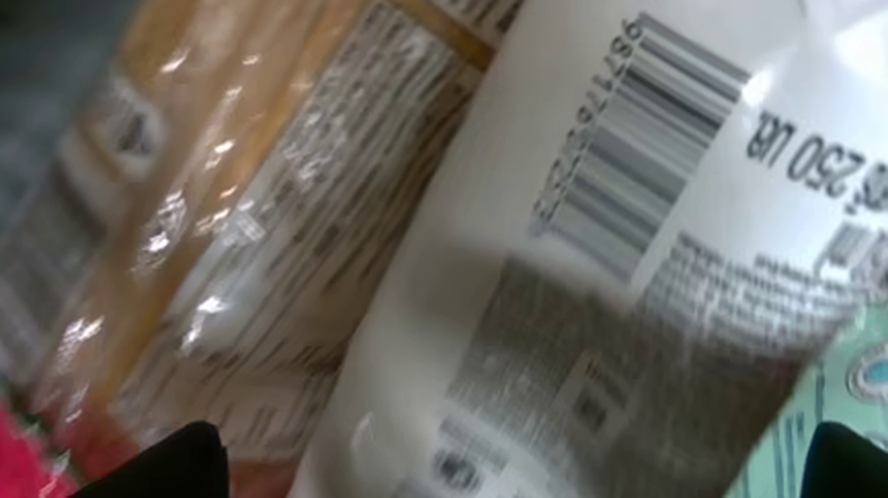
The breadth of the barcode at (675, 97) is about 0.011 meters.
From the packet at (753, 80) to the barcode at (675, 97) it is 0.008 meters.
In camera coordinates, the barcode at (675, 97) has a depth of 0.068 meters.
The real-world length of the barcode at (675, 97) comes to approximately 0.025 meters.
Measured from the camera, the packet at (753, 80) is 0.064 meters away.
